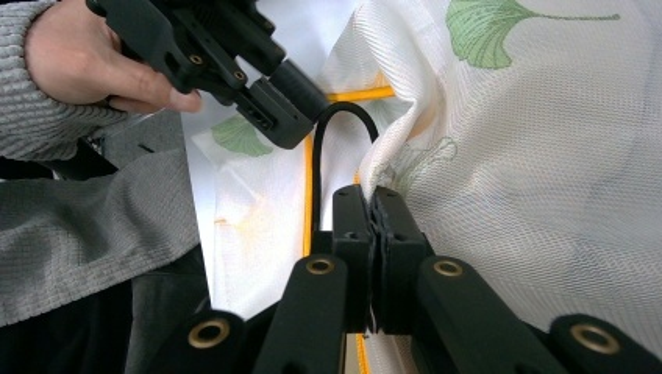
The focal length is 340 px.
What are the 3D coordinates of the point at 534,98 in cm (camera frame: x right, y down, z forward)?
(9.0, -3.9, 14.8)

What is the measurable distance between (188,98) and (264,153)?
7.3 centimetres

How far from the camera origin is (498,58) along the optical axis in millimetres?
151

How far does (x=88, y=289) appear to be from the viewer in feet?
1.04

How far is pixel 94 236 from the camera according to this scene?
1.236 feet

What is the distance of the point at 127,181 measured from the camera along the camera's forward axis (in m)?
0.44

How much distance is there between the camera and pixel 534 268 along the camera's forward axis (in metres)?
0.14

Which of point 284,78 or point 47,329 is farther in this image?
point 47,329

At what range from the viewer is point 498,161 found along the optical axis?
5.90 inches

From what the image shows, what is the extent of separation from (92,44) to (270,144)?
0.12 metres

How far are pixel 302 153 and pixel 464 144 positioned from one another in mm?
129

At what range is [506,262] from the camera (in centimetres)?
13.9

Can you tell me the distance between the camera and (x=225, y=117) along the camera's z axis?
28.6 cm

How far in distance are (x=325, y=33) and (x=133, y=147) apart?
3.993 feet

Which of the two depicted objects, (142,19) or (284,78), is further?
(284,78)

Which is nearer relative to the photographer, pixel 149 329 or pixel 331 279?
pixel 331 279

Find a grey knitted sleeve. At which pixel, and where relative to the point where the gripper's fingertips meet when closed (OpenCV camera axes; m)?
(85, 226), offset (-0.293, 0.040, 0.278)

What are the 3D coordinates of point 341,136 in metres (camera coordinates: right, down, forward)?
(0.008, -0.036, 0.243)
